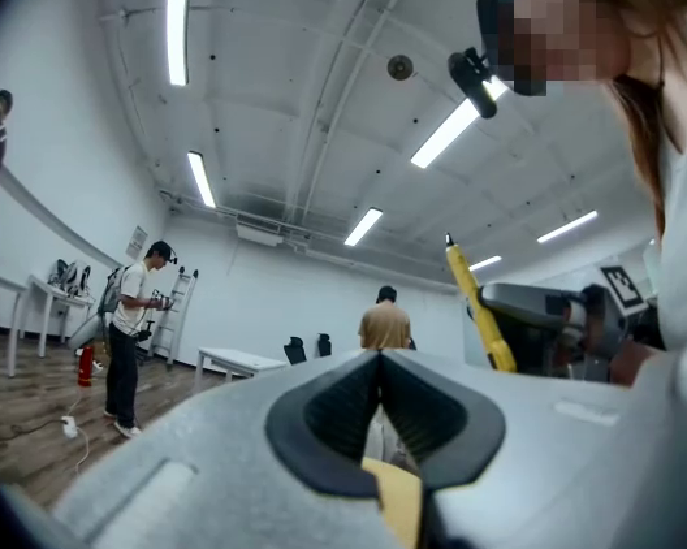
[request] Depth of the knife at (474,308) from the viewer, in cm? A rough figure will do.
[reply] 17cm, roughly.
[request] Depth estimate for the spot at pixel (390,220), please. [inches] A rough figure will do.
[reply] Depth: 151in.
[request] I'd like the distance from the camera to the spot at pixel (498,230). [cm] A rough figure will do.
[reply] I'd estimate 343cm.
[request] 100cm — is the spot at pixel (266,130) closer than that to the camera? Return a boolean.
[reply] false
